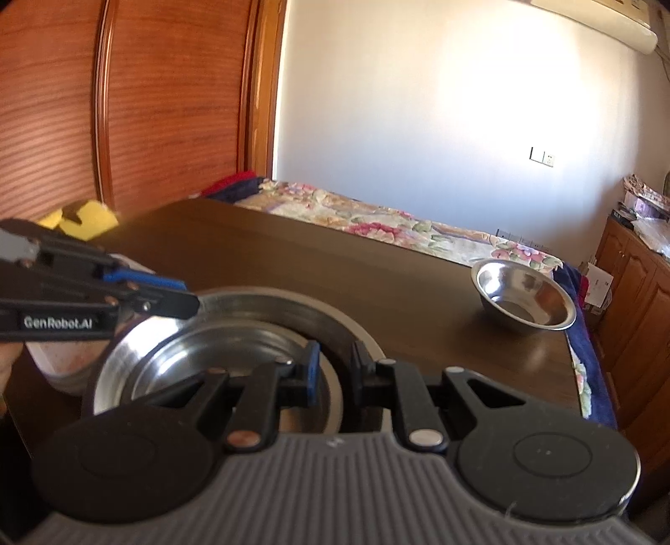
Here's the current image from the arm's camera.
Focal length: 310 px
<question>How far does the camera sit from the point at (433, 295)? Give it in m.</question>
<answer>0.33 meters</answer>
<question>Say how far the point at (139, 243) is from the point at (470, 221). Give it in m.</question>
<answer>1.93 meters</answer>
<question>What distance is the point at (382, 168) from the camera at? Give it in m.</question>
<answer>1.99 meters</answer>
